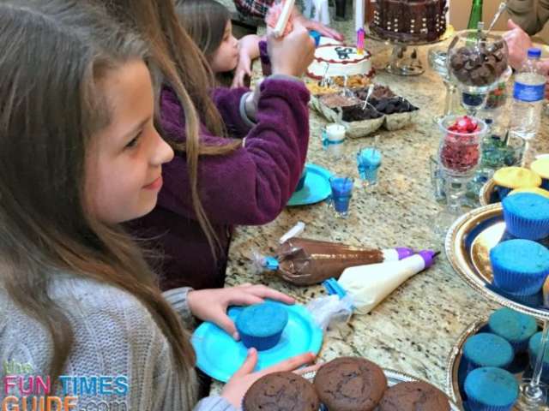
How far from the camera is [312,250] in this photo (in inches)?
44.6

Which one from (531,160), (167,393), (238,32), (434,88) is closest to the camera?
(167,393)

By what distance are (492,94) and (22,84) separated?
1.26 metres

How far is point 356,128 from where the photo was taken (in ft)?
5.33

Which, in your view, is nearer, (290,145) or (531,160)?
(290,145)

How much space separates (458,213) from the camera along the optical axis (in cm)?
129

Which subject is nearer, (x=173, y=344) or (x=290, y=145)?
(x=173, y=344)

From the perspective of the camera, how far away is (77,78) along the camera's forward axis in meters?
0.69

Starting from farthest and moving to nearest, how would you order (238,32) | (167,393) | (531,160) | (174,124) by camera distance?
(238,32) > (531,160) > (174,124) > (167,393)

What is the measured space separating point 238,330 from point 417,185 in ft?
2.09

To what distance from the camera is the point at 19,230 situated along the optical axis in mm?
718

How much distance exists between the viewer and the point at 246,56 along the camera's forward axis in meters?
2.09

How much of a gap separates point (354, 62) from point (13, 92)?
1497 mm

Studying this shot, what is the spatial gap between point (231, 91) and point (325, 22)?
121 cm

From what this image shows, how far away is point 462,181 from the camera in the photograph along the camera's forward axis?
4.23 feet

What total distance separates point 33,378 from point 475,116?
50.4 inches

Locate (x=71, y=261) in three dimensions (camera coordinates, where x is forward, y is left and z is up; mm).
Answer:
(733, 239, -66)

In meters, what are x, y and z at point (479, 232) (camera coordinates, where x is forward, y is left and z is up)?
(0.95, -0.31, -0.04)

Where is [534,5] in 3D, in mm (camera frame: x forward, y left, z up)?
(2457, -1028, 791)

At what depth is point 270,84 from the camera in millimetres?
1211

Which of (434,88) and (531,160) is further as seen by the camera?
(434,88)

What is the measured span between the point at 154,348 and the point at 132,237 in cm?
28

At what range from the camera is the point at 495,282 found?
32.1 inches
